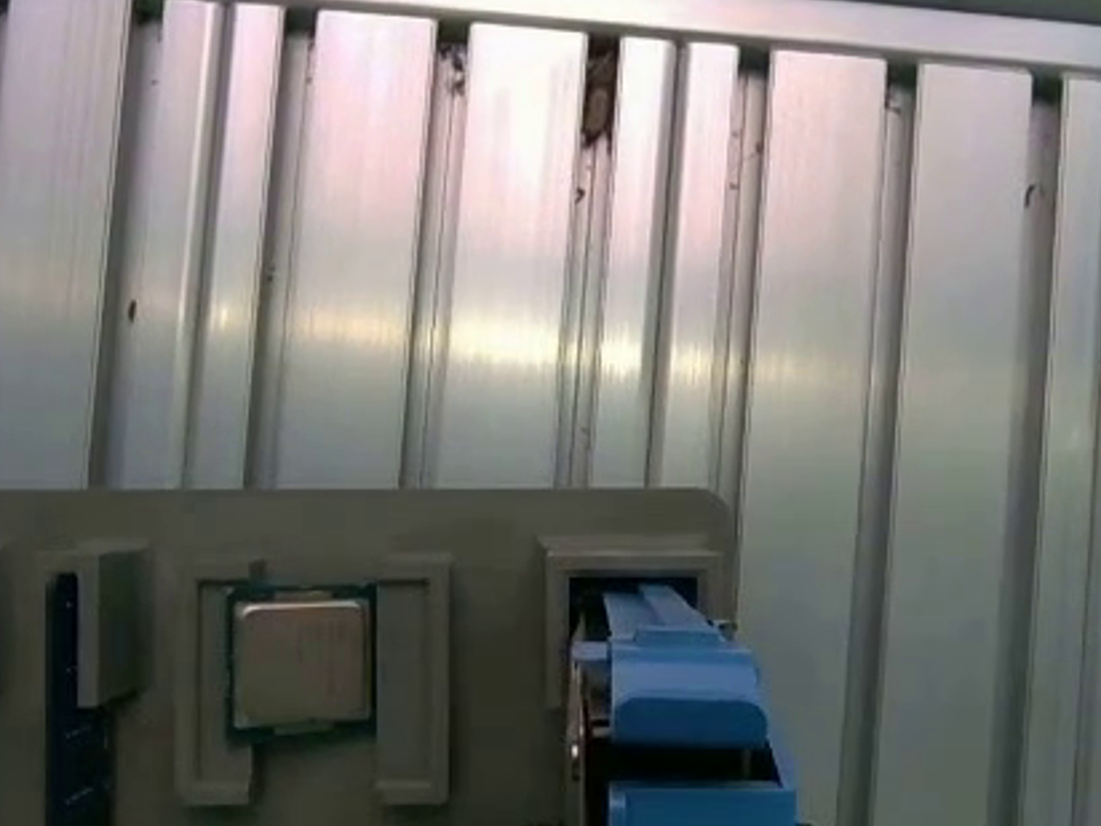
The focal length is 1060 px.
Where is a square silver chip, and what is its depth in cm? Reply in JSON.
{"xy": [300, 642], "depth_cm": 25.3}
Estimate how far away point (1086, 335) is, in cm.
28.3
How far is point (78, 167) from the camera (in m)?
0.27
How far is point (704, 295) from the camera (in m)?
0.28
